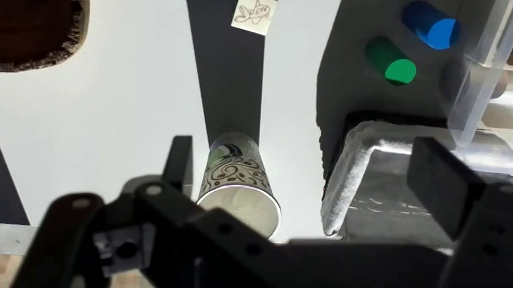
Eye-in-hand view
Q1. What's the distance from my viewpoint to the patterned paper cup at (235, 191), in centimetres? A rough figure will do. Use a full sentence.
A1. The patterned paper cup at (235, 191) lies at roughly 40 centimetres from the camera.

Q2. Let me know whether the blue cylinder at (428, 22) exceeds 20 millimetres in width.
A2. Yes

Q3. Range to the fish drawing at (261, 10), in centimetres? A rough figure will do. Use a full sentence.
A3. Seen from the camera, the fish drawing at (261, 10) lies at a depth of 32 centimetres.

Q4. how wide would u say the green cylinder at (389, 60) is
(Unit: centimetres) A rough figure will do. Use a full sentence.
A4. The real-world width of the green cylinder at (389, 60) is close to 3 centimetres.

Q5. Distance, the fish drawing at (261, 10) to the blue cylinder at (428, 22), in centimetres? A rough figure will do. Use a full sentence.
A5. distance from the fish drawing at (261, 10) to the blue cylinder at (428, 22) is roughly 16 centimetres

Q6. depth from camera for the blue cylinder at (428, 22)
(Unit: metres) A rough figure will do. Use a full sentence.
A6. From the viewpoint of this photo, the blue cylinder at (428, 22) is 0.36 metres away.

